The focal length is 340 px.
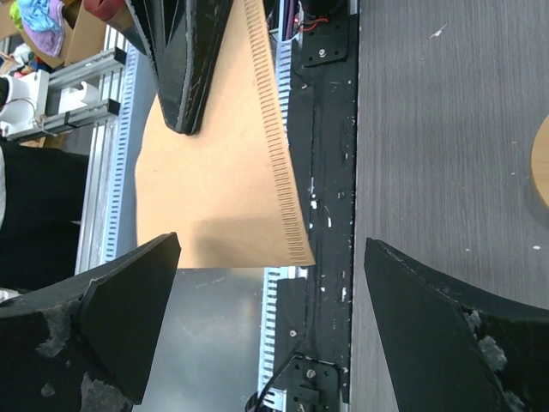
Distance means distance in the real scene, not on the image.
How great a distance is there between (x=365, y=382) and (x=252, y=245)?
349 millimetres

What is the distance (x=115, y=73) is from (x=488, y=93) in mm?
715

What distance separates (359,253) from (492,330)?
373 millimetres

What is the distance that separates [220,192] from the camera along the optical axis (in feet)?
0.479

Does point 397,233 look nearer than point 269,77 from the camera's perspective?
No

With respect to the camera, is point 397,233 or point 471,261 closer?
point 471,261

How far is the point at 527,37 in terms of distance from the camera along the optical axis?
0.372 meters

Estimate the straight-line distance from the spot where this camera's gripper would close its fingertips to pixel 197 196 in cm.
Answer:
4.0

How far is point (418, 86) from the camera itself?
16.60 inches

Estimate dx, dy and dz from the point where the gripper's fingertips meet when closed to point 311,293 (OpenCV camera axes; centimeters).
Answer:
(5.1, 10.0, 30.0)

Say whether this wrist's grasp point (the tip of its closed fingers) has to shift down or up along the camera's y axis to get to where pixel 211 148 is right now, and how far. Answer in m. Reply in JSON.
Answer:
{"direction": "up", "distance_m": 0.043}

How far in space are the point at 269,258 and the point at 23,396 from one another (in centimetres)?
8.7

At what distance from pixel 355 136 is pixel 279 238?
1.161 feet

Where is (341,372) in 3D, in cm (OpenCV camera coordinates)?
(8.3, 20.8, 41.7)

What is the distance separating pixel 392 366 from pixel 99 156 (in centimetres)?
75.2

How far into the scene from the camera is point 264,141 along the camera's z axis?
13.1 centimetres

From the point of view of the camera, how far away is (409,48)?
43.4cm

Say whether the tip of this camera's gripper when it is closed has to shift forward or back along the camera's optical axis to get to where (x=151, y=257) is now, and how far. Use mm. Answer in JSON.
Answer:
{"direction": "back", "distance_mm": 28}

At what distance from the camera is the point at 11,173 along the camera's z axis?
29.62 inches

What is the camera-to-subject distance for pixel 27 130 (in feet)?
2.586

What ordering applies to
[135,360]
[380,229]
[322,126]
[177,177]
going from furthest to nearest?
[322,126]
[380,229]
[177,177]
[135,360]

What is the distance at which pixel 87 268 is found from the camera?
26.98 inches

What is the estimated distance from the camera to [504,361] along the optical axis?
6.0cm

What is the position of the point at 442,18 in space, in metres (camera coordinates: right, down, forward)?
(0.210, -0.236, 0.419)

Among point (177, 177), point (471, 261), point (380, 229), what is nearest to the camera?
point (177, 177)

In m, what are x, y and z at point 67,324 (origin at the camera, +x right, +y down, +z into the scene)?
(-0.046, 0.026, 0.073)

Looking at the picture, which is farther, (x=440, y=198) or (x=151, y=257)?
(x=440, y=198)
